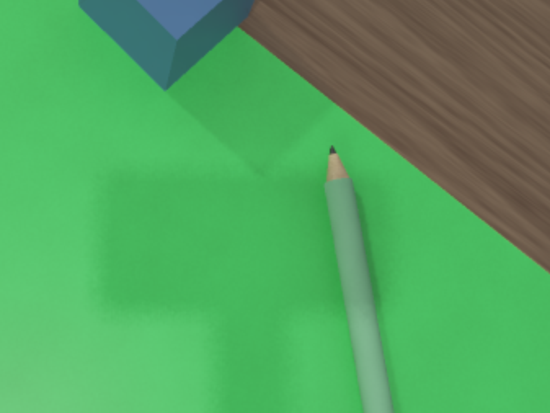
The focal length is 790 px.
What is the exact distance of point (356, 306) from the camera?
0.673 feet

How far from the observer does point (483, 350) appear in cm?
21.8

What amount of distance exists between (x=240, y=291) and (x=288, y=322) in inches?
0.59

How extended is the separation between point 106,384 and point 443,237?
99 millimetres

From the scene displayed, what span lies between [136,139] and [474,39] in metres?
0.105

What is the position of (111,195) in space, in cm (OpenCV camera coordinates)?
(-4.2, -0.3, 20.5)

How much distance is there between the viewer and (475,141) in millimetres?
232

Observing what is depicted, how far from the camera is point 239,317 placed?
20.5 centimetres

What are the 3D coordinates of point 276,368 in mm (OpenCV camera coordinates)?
(0, 42, 204)

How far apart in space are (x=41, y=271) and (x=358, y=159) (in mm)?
91

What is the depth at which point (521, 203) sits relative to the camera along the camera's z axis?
231 mm

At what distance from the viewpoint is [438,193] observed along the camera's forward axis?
0.225 m

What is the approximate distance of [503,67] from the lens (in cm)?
23.9

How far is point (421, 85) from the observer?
23.2 centimetres

